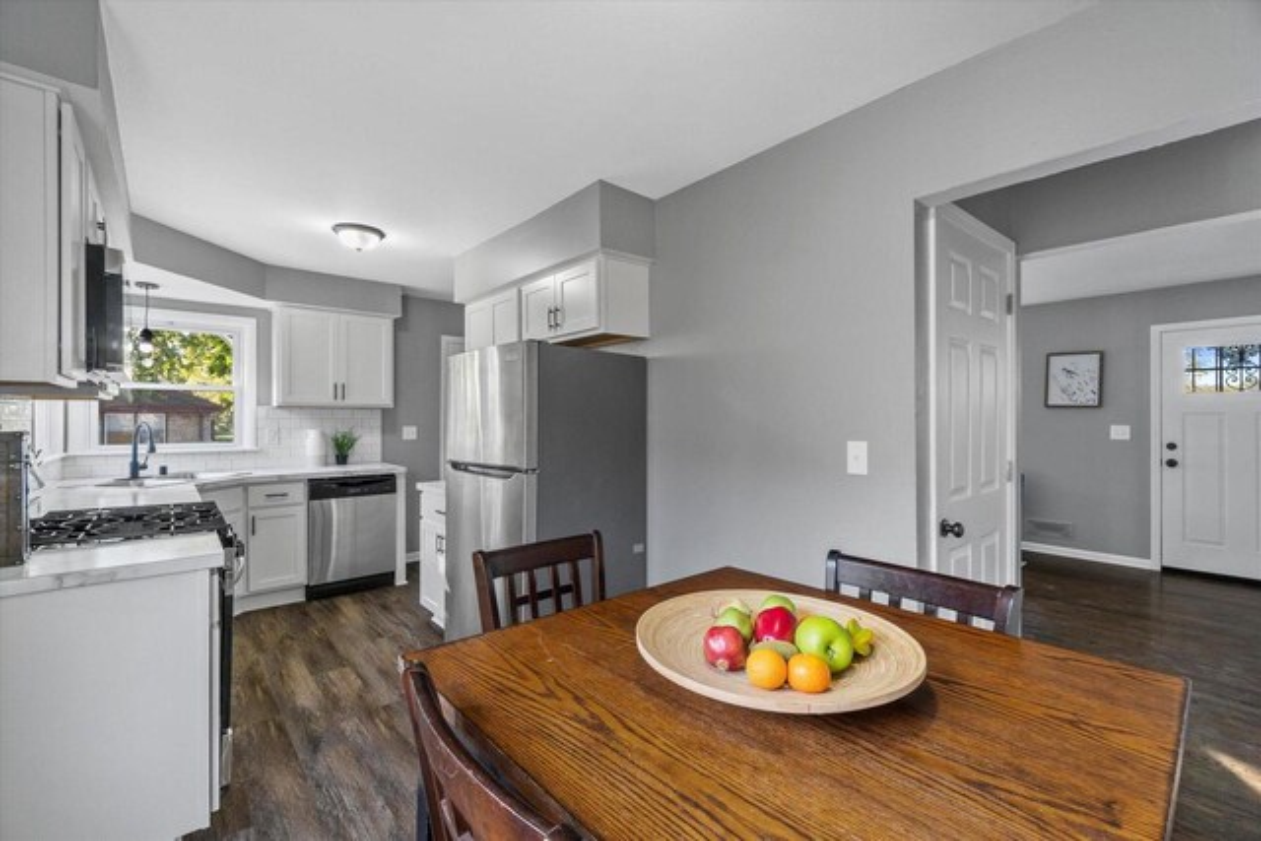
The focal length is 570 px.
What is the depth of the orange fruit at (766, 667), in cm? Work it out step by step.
Endpoints: (766, 648), (766, 690)
Actual size ≈ 6.9 cm
Apparent size = 690 − 648 = 42 px
Depth = focal length × actual size ÷ apparent size = 570 × 6.9 ÷ 42 = 93.6 cm
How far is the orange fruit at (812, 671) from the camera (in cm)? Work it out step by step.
Endpoints: (787, 674), (831, 674)
Actual size ≈ 7.1 cm
Apparent size = 831 − 787 = 44 px
Depth = focal length × actual size ÷ apparent size = 570 × 7.1 ÷ 44 = 92.0 cm
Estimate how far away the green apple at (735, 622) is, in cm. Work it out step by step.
Endpoints: (716, 614), (752, 631)
Actual size ≈ 7.7 cm
Apparent size = √((752 − 716)² + (631 − 614)²) = 40 px
Depth = focal length × actual size ÷ apparent size = 570 × 7.7 ÷ 40 = 109.7 cm
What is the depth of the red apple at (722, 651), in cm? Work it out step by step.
Endpoints: (725, 625), (725, 671)
Actual size ≈ 8.2 cm
Apparent size = 671 − 625 = 46 px
Depth = focal length × actual size ÷ apparent size = 570 × 8.2 ÷ 46 = 101.6 cm
